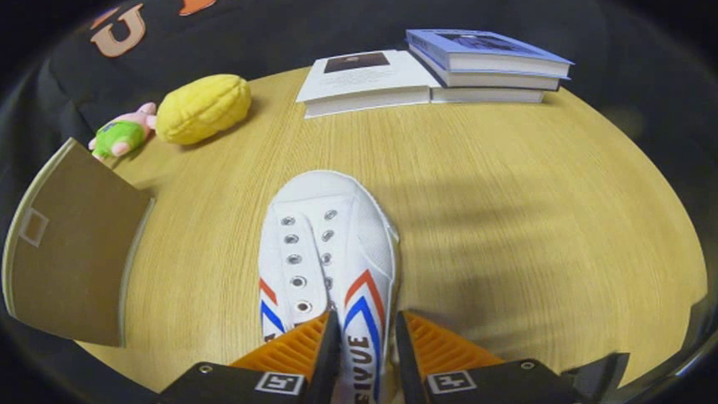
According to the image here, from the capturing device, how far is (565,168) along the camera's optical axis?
0.230 m

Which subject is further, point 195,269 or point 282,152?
point 282,152

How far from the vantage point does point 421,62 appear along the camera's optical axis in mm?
363

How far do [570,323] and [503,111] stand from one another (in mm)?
292

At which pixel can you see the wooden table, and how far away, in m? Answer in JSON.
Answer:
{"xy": [511, 195], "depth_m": 0.218}

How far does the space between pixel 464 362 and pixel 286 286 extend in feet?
0.357

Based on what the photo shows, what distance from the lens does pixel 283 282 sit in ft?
0.499

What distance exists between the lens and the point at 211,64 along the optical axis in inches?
22.69

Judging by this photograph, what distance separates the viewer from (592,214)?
0.189m

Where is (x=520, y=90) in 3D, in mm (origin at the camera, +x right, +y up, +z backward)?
(214, 179, -295)

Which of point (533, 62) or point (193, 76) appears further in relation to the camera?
point (193, 76)

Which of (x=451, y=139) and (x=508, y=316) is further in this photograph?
(x=451, y=139)

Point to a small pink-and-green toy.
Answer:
(121,135)

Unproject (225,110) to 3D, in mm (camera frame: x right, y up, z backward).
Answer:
(-183, 148, -328)

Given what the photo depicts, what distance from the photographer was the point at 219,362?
0.515 feet

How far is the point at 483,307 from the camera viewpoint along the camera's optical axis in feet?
0.529

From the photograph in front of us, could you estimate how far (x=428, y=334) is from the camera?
115 millimetres

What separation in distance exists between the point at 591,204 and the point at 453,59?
0.749 feet

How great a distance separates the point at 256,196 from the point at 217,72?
1.963ft

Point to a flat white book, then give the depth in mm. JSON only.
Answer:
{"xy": [369, 83], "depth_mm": 327}

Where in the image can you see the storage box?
(72,255)

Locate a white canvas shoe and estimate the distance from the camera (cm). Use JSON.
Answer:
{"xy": [326, 246], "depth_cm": 16.6}

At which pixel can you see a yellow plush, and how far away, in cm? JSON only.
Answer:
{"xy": [204, 108], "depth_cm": 30.5}
